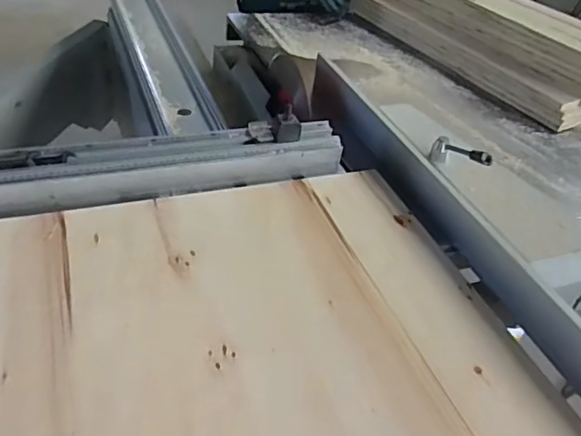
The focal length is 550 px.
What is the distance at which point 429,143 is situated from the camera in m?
0.979

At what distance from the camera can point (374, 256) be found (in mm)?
798

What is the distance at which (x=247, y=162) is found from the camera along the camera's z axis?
922 millimetres

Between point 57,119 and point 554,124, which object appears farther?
point 57,119

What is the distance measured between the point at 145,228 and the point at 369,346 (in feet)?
1.187

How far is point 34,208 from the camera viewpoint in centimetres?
81.4

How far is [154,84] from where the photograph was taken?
1.312m

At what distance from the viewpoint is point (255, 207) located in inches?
33.07

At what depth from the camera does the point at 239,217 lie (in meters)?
0.826

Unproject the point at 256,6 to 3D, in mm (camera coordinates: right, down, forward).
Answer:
(-113, -705, 1815)

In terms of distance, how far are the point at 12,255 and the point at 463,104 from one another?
37.97 inches

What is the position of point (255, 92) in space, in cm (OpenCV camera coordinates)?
(-8.2, -29.8, 129.4)

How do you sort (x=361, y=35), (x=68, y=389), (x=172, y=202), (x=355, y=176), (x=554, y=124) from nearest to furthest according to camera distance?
1. (x=68, y=389)
2. (x=172, y=202)
3. (x=355, y=176)
4. (x=554, y=124)
5. (x=361, y=35)

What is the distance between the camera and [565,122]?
1.147 meters

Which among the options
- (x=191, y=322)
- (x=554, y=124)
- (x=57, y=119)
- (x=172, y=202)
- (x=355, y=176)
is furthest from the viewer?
(x=57, y=119)

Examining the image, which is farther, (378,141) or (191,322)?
(378,141)

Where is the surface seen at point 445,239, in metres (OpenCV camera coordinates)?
(0.255, 0.036, 0.894)

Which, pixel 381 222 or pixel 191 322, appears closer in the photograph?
pixel 191 322

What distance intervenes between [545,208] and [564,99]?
1.423 feet

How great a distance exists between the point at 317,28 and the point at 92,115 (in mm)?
963

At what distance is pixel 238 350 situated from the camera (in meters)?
0.661

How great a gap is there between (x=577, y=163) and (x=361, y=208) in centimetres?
49.6

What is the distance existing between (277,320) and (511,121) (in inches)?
31.06
